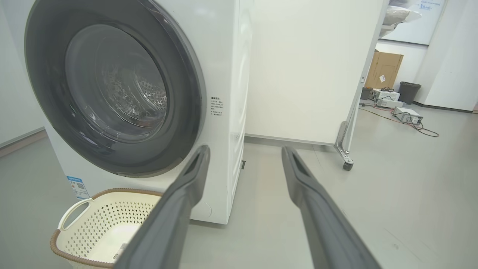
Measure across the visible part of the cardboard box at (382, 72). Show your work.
Physical size ≈ 43.9 cm
Endpoints: (378, 88), (389, 53)
Size in the image = √((389 - 378)² + (88 - 53)²) = 37 px
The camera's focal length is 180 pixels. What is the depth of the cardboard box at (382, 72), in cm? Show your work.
Depth = focal length · physical size / size in the image = 180 · 43.9 / 37 = 213.6 cm
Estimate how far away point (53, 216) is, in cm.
58.7
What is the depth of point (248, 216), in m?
0.656
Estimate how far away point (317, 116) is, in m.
0.998
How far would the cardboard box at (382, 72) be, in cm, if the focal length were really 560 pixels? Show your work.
Depth = focal length · physical size / size in the image = 560 · 43.9 / 37 = 664.4 cm
